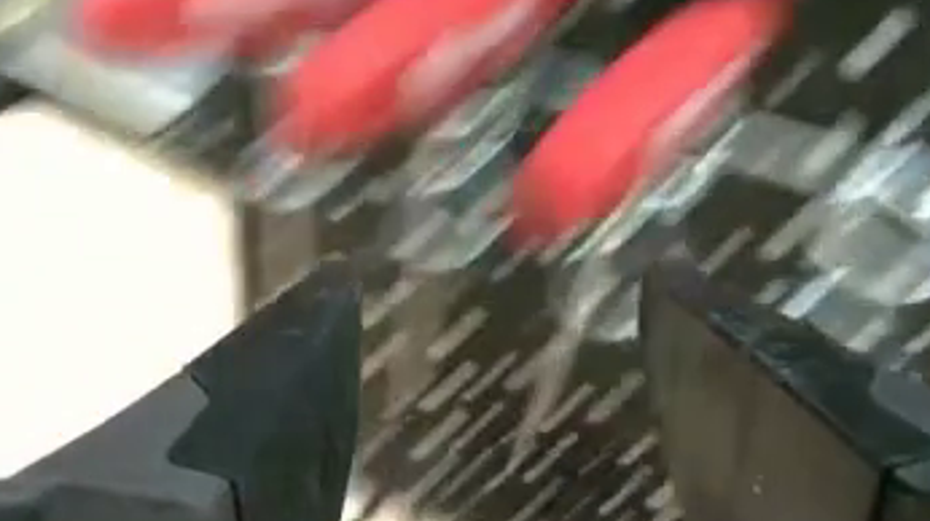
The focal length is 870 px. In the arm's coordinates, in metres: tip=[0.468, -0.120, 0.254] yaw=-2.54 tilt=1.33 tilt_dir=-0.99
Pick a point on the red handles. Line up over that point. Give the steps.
Red handles: pixel (447, 22)
Where the gripper would land: below the image
Error right in the image ≈ -0.007 m
Error up in the image ≈ 0.062 m
Image right, in the arm's axes = (cos(yaw), sin(yaw)) = (cos(-2.54), sin(-2.54)) = (-0.824, -0.566)
Image up, in the arm's axes = (-sin(yaw), cos(yaw)) = (0.566, -0.824)
Move = error right · image right + error up · image up = -0.007 · (-0.824, -0.566) + 0.062 · (0.566, -0.824) = (0.041, -0.047) m
Goal = tip + move = (0.468, -0.120) + (0.041, -0.047) = (0.509, -0.167) m
Distance to move = √(0.041² + (-0.047)²) = 0.062 m
Lined up before moving (within 0.02 m)? 0.062 ≥ 0.02, so no
